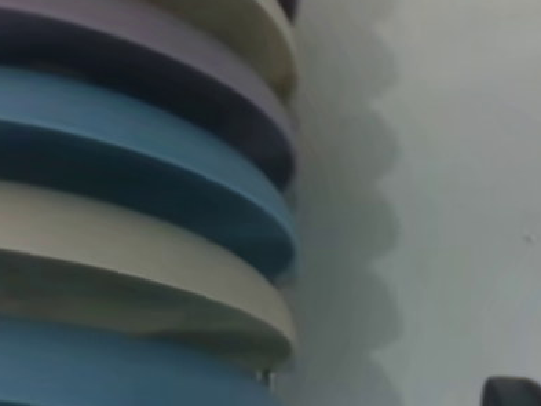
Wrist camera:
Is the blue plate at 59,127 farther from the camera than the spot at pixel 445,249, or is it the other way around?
the spot at pixel 445,249

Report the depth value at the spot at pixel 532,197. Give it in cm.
33.1 cm

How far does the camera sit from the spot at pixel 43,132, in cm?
24.1 cm

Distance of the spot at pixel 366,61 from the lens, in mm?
389 mm

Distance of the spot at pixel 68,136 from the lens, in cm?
24.3 cm

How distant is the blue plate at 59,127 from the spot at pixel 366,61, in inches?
7.4 in

